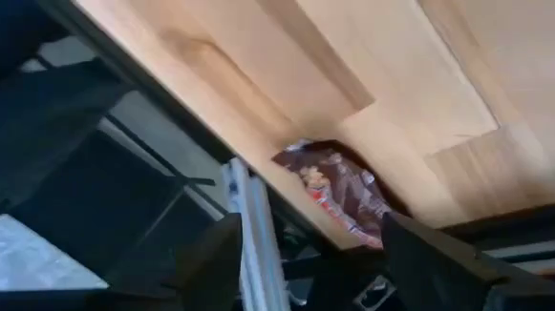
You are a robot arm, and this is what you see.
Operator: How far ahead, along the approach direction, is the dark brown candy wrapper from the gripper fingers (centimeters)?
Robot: roughly 5.3cm
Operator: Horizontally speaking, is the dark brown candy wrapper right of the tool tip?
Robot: yep
